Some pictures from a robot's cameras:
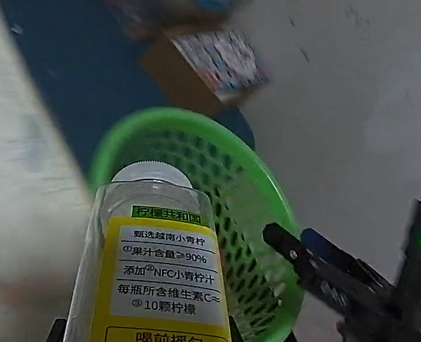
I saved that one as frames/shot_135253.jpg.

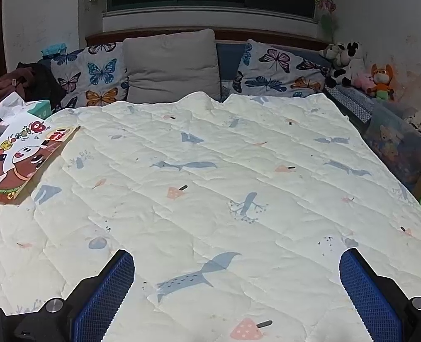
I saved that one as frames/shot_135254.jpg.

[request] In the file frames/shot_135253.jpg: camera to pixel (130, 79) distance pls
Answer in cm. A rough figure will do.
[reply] 84 cm
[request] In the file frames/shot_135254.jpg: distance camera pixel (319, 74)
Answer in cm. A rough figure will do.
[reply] 154 cm
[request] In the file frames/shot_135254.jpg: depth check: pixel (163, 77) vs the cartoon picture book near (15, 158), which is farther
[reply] pixel (163, 77)
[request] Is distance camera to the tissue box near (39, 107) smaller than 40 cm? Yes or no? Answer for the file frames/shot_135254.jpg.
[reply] no
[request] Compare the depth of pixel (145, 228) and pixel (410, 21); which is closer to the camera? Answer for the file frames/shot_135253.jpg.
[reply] pixel (145, 228)
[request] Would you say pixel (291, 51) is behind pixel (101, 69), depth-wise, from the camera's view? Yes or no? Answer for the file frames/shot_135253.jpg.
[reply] yes
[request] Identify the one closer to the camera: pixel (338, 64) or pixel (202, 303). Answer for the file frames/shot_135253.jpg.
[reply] pixel (202, 303)
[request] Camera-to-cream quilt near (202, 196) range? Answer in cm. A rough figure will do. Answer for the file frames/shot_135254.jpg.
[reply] 34 cm
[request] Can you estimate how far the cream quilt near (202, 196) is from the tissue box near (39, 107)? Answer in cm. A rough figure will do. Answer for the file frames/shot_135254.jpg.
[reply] 52 cm
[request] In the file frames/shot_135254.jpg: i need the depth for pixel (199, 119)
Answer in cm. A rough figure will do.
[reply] 56 cm
